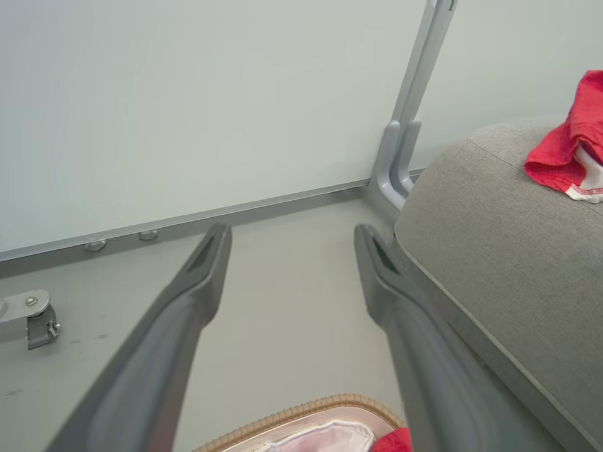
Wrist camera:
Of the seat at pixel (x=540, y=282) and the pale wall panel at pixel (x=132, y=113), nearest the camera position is the seat.
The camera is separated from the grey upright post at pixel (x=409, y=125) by 74.2 cm.
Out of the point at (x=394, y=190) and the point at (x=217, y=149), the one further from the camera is the point at (x=394, y=190).
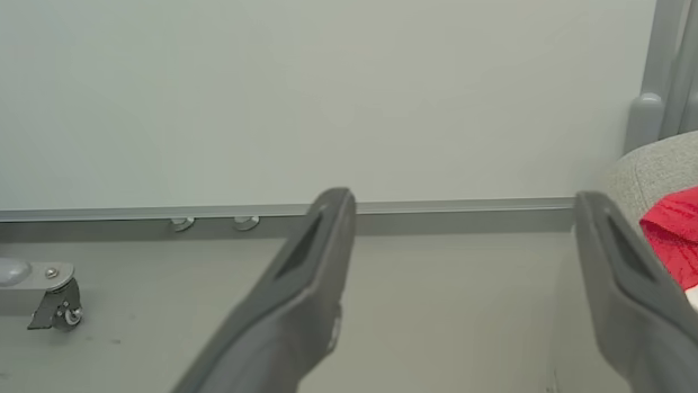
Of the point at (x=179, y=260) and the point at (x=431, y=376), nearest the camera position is the point at (x=431, y=376).
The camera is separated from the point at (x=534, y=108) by 64.5 cm.
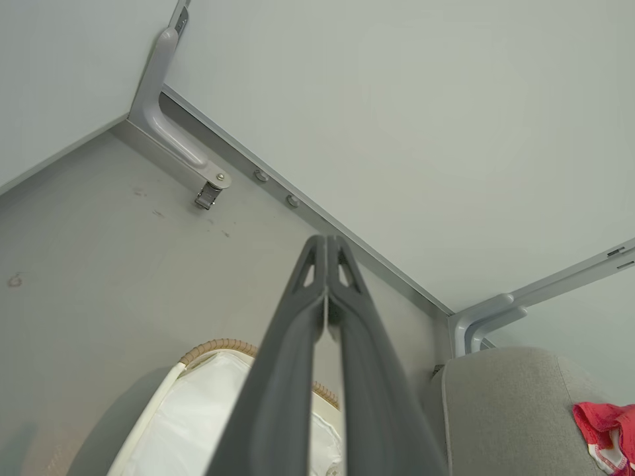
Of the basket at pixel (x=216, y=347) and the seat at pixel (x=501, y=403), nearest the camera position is the basket.
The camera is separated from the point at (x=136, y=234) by 53.3 cm.
